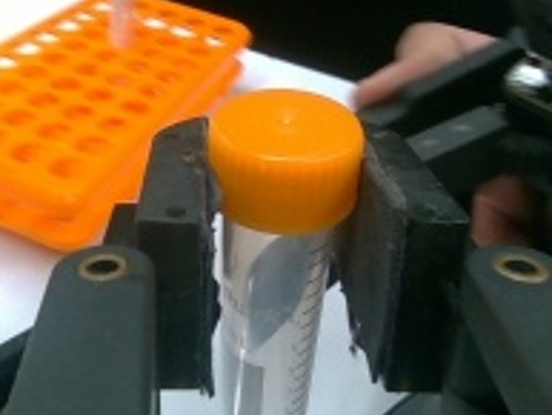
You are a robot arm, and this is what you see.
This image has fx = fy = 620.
[request] I want to know how far the point at 487,52 is from the camera. I need it in mm. A rough figure will do.
[reply] Approximately 193mm.
[request] If you measured straight from the orange cap at 287,158 to the point at 487,52 with a ruler, what would you get, in mm? A rough figure will do.
[reply] Approximately 125mm.
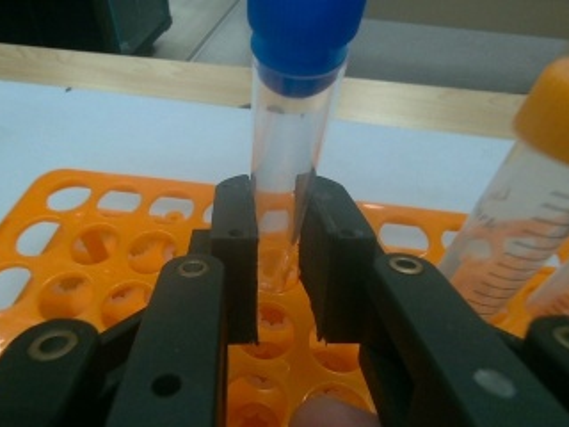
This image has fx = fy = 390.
[request] I want to know how far the orange-capped tube at 543,178 is from the camera. I need it in mm. A rough figure will do.
[reply] Approximately 68mm.
[request] If you measured straight from the orange-capped tube at 543,178 to the point at 45,249 with a ruler, what would you get, in mm? A rough figure will do.
[reply] Approximately 150mm.
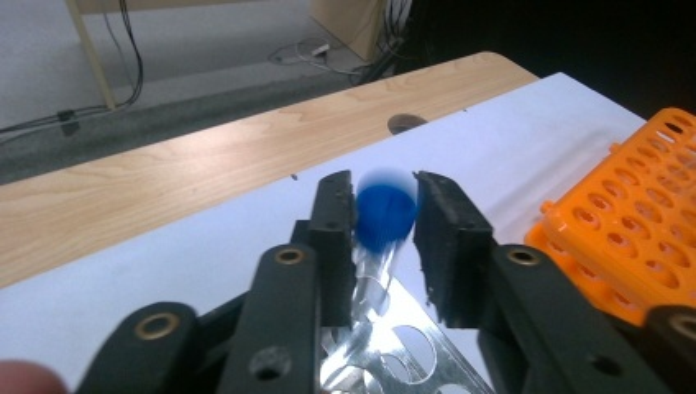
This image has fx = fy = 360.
[request] I want to know how far the point at 521,137 is from the camera. I need it in mm. A rough figure will do.
[reply] Approximately 344mm.
[request] If you measured straight from the metal rack at 394,348 to the point at 435,358 with a ruler, what would you get, in mm? A rough figure will do.
[reply] Approximately 21mm.
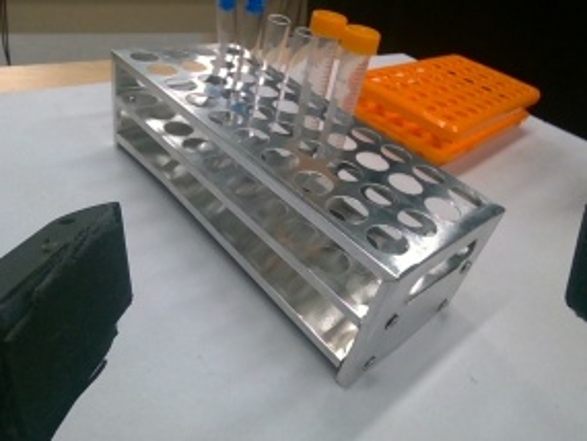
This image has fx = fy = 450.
[request] I want to know how far the empty orange rack at 441,91 is from the camera. I need it in mm. A rough figure will do.
[reply] Approximately 449mm.
[request] If you measured straight from the empty orange rack at 441,91 to the point at 472,118 with a ruler, what would you get, in mm? A rough figure will do.
[reply] Approximately 58mm.
